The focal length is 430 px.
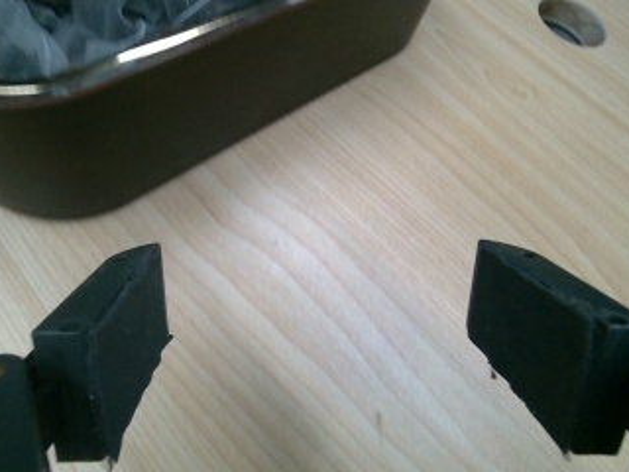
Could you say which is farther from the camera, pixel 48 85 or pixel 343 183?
pixel 343 183

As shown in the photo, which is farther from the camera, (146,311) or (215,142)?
(215,142)

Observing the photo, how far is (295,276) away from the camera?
170mm

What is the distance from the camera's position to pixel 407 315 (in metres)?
0.175

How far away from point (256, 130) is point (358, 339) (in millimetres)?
101

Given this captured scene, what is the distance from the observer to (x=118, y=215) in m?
0.162

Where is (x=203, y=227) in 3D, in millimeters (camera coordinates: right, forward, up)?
(-45, 169, 4)

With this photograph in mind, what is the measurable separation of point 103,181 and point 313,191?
3.40 inches

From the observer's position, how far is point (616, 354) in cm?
6.6

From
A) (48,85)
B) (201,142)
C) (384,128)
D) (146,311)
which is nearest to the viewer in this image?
(146,311)

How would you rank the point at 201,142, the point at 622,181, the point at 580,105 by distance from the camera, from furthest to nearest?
the point at 580,105, the point at 622,181, the point at 201,142

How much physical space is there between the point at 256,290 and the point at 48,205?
8.1 centimetres

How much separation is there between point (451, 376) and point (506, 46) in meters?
0.213

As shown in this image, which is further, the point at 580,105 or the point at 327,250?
the point at 580,105

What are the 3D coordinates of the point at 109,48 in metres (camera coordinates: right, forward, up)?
(-0.068, 0.136, 0.062)

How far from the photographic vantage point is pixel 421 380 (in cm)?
16.4

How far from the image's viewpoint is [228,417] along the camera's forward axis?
142 mm

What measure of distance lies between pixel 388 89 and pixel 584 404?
193 millimetres

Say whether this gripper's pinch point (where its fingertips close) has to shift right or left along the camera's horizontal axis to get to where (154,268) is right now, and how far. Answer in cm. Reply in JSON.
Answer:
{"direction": "left", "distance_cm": 3.3}

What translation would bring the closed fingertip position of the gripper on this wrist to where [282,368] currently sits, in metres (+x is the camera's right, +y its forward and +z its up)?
(-0.012, 0.040, -0.041)

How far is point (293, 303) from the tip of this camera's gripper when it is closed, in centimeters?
5.6

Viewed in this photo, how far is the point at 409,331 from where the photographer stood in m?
0.172

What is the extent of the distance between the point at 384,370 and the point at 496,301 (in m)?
0.085

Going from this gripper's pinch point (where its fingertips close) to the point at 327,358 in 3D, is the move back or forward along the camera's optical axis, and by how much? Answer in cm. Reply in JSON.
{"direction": "forward", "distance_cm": 4.6}

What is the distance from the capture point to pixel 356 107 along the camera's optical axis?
220 mm

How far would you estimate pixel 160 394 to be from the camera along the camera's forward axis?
13.9 centimetres

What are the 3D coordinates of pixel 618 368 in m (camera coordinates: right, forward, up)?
(0.045, 0.066, -0.020)
